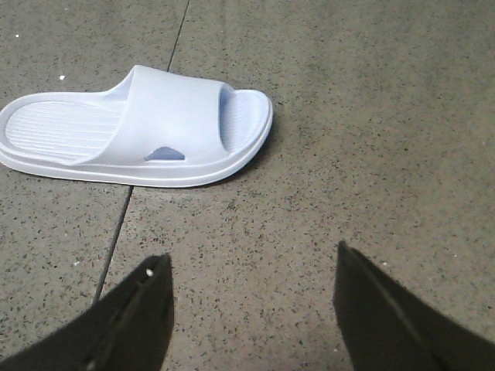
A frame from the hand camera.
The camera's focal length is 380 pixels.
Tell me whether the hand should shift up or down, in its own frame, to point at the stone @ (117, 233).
Down.
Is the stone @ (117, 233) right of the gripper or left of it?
Left.
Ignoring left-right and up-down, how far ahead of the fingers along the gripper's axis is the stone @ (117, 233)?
About 161 millimetres.
